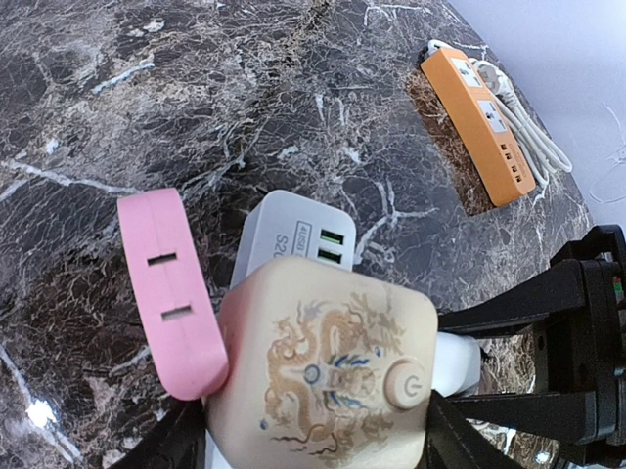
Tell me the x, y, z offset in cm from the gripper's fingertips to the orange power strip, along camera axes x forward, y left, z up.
(16.9, -14.1, 18.2)
